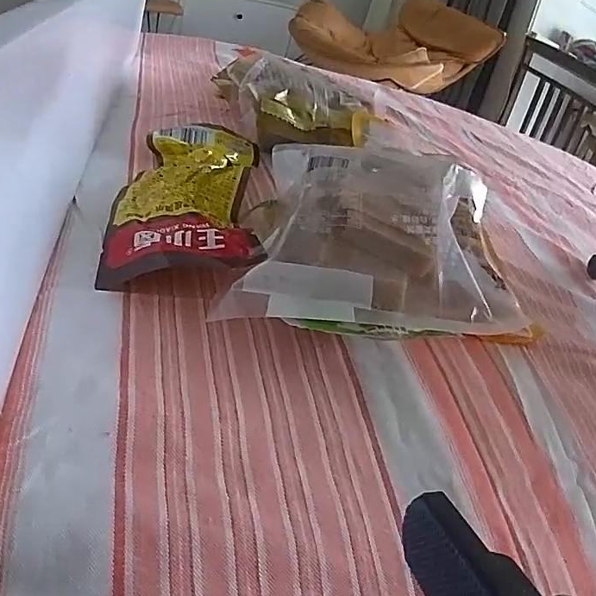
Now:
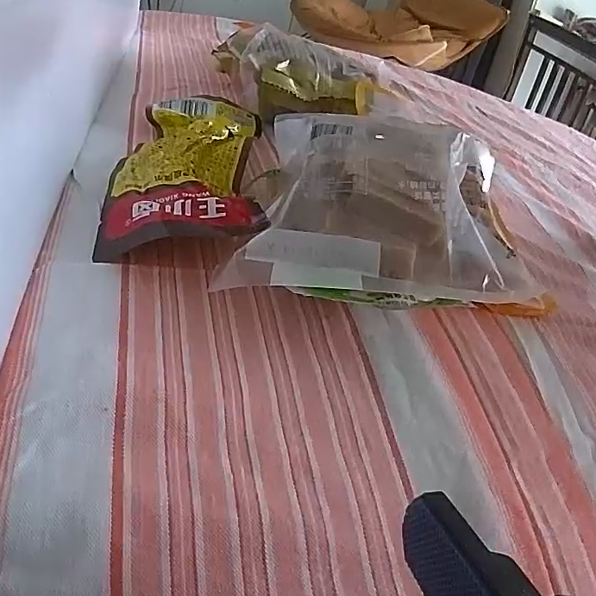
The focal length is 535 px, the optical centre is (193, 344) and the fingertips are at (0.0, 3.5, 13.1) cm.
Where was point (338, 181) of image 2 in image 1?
[333, 214]
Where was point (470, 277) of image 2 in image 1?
[459, 307]
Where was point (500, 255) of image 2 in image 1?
[489, 286]
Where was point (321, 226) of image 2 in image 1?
[316, 259]
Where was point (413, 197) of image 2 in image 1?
[406, 231]
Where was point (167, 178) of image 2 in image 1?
[168, 208]
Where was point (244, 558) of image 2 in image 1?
[239, 576]
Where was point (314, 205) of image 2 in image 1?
[310, 238]
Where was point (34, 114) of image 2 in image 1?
[41, 146]
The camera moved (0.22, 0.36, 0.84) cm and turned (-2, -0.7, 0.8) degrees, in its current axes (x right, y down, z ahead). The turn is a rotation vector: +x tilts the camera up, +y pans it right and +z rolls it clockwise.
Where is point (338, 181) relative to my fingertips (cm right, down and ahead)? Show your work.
In image 1: (333, 214)
Lens distortion: too large to triangulate
Depth by eye ≈ 22.3 cm
Right of the camera ≈ 6.4 cm
Down from the camera ≈ -7.3 cm
From the fingertips = (right, down, depth) − fingertips = (6.4, -7.3, 22.3) − (0.0, 3.5, 13.1) = (6.4, -10.8, 9.2) cm
Between the fingers? no
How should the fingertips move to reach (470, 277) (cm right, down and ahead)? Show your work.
In image 1: (459, 307)
Lens distortion: too large to triangulate
Depth by eye ≈ 21.3 cm
Right of the camera ≈ 12.3 cm
Down from the camera ≈ -3.0 cm
From the fingertips = (right, down, depth) − fingertips = (12.3, -3.0, 21.3) − (0.0, 3.5, 13.1) = (12.3, -6.5, 8.2) cm
Between the fingers? no
